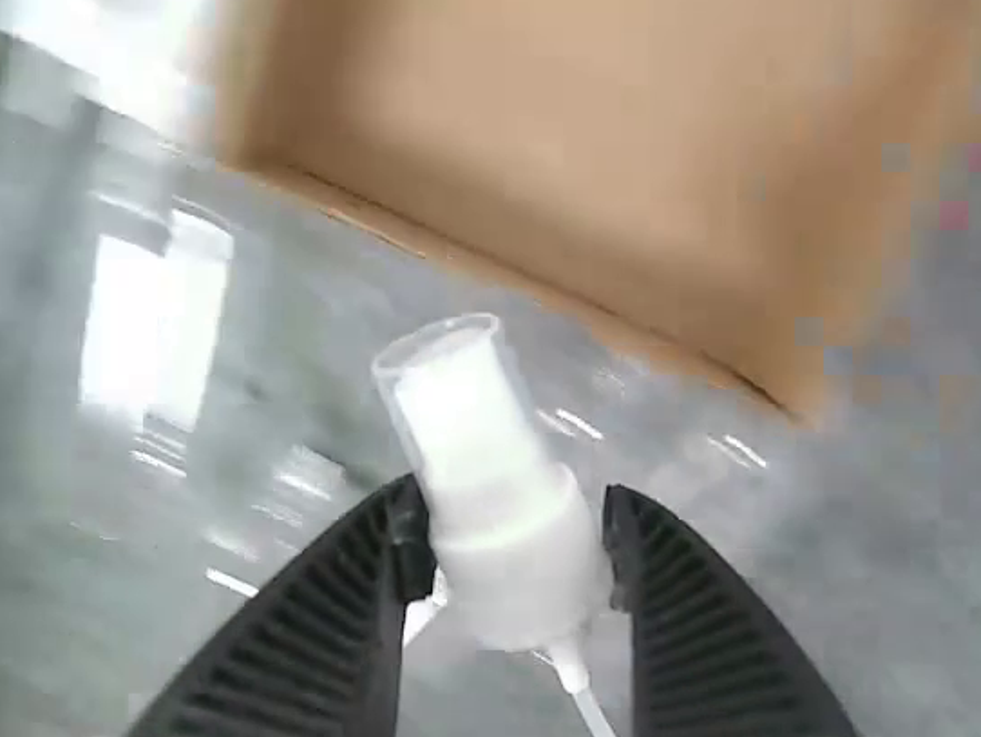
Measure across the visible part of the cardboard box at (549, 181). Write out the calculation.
True span ≈ 19.0 cm
Endpoints: (265, 181), (934, 181)
Span in the image = 934 − 265 = 669 px
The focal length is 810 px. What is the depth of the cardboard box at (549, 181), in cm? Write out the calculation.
Distance = focal length × true span / span in the image = 810 × 19.0 / 669 = 23.0 cm
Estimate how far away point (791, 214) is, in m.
0.241
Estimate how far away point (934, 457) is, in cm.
25.7
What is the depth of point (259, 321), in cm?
24.0
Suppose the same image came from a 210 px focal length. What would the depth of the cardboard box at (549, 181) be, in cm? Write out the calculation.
Distance = focal length × true span / span in the image = 210 × 19.0 / 669 = 6.0 cm
